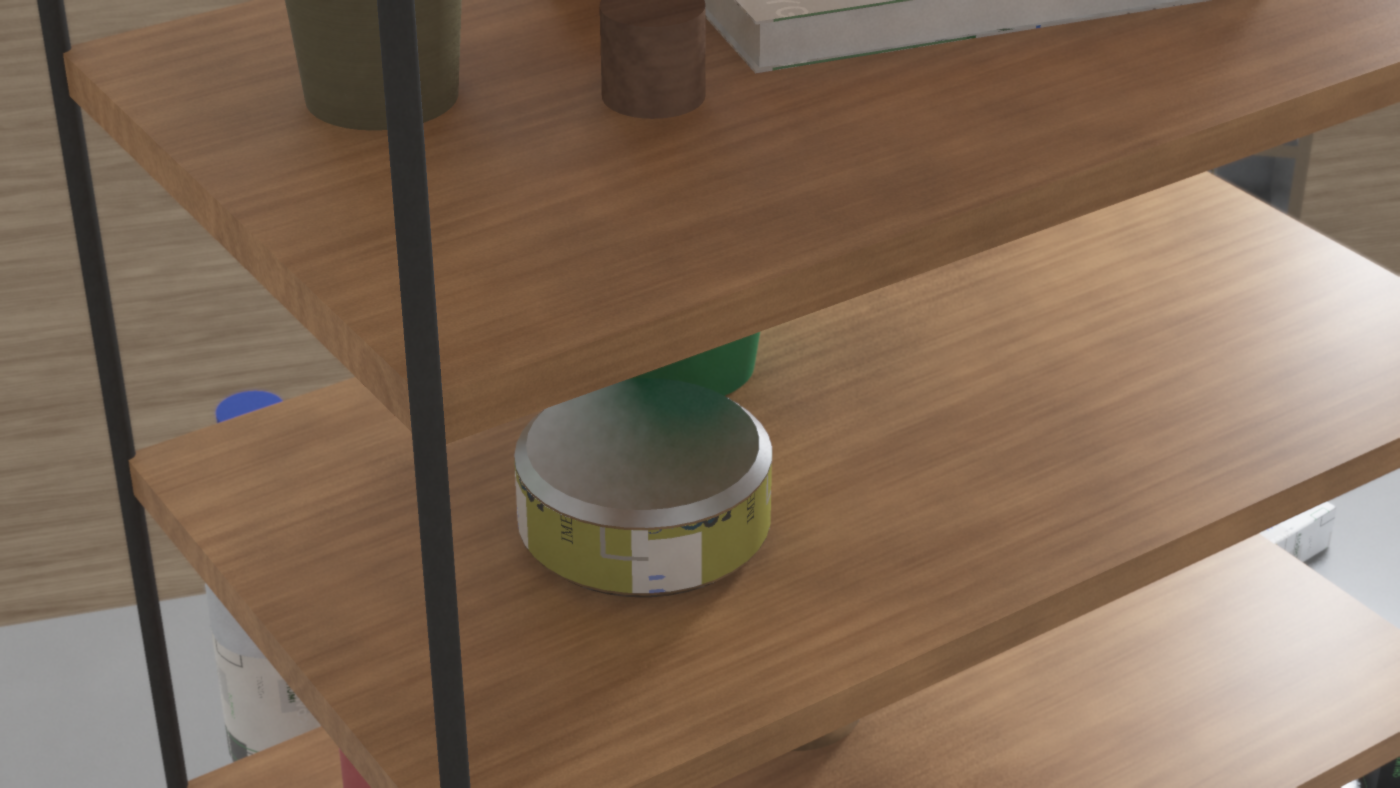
Q1. From the camera, how far is the cylinder located at (653,56)? Tell me briefly.
A1. The depth is 27.4 inches.

Q2. Tell me how far into the scene the can located at (644,488) sits, measured from the camera. Tell me briefly.
A2. The depth is 29.8 inches.

Q3. Guess how far the point at (369,137) is from the lens. Tell me briefly.
A3. Estimated at 27.4 inches.

Q4. What's the depth to the point at (285,689)? Tell me briefly.
A4. Its depth is about 42.7 inches.

Q5. Please tell me the depth of the point at (310,720) as seen from the camera. Tell me briefly.
A5. Maybe 43.3 inches.

Q6. How much is the distance from the point at (813,686) to the can located at (644,488)? Tell me briefly.
A6. Close to 3.3 inches.

